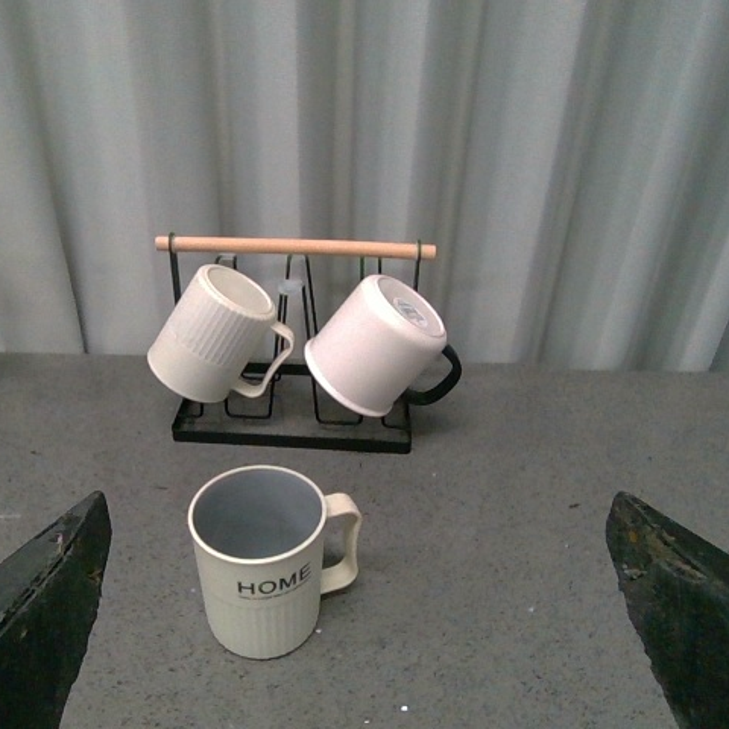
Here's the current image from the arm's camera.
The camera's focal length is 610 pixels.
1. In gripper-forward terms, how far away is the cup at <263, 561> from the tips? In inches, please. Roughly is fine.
6
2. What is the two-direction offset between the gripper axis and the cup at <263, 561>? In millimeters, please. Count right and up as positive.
(-27, -188)
